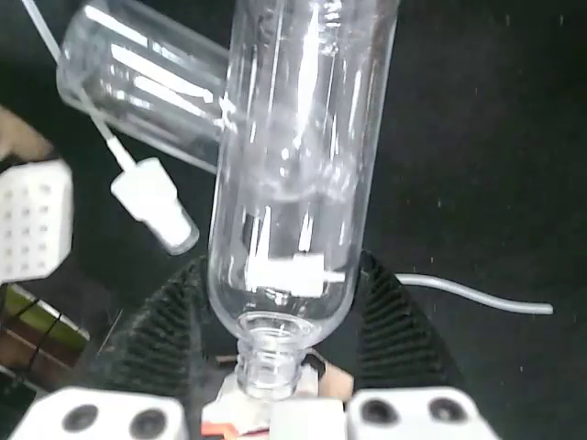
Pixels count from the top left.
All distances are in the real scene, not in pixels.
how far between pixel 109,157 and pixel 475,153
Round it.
6 inches.
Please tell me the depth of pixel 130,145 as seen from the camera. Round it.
7 inches.
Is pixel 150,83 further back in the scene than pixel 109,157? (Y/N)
N.
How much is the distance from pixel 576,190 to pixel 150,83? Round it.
7 inches.
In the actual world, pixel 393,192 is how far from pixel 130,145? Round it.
5 inches.
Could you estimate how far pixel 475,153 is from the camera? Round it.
7 inches.
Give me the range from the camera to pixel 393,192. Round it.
8 inches.
